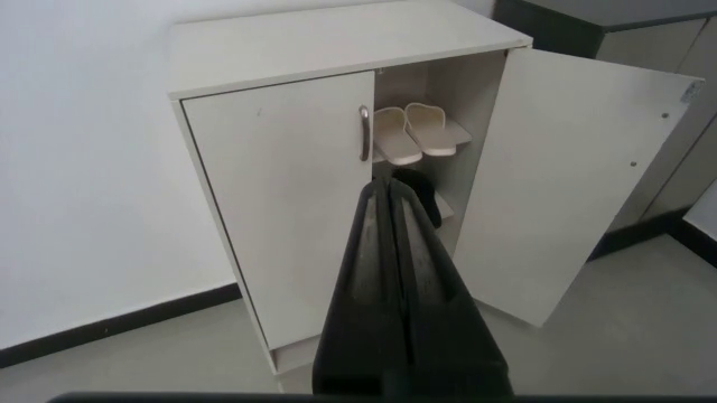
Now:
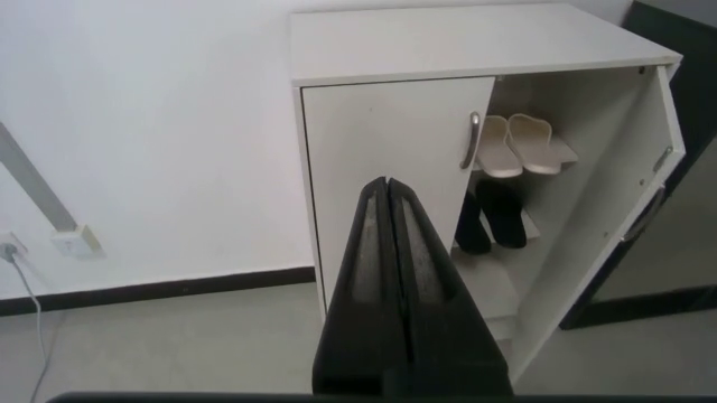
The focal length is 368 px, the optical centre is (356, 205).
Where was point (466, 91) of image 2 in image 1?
[350, 86]
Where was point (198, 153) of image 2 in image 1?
[95, 182]
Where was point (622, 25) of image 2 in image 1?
[490, 15]
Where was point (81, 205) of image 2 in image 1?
out of view
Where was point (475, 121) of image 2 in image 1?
[365, 114]
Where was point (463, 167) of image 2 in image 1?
[363, 159]
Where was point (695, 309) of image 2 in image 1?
[594, 257]
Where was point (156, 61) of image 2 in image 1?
[21, 86]
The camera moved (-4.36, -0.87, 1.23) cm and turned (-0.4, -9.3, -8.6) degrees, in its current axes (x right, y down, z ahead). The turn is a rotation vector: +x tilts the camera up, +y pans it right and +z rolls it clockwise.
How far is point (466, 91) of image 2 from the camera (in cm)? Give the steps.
Match in image 1: (350, 86)
Lens distortion: small
Corrected for the turn = (350, 86) rotated by (0.4, 9.3, 8.6) degrees = (428, 86)
Disparity in x = 428 − 466 = -38 px
Pixels from centre = 428 − 356 = 72 px
Depth = (focal length × move right − pixels from centre × move ahead) / disparity = (368 × (-4.36) − 72 × 1.23) / (-38) = (-1604.48 − 88.56) / (-38) = -1693.04 / (-38) = 44.6 cm
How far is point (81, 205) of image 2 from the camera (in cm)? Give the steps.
Match in image 1: out of view, so can't triangulate
Depth ≈ 78.8 cm
